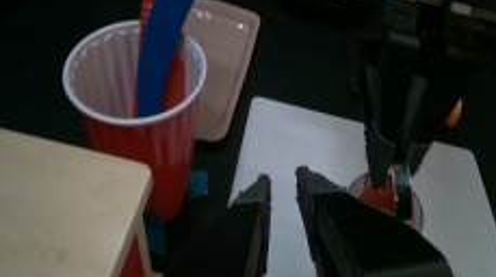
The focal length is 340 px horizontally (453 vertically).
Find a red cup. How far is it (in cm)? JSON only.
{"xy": [100, 70], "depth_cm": 25.5}
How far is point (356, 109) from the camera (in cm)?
40.4
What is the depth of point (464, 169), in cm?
36.7
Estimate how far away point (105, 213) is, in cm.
16.9
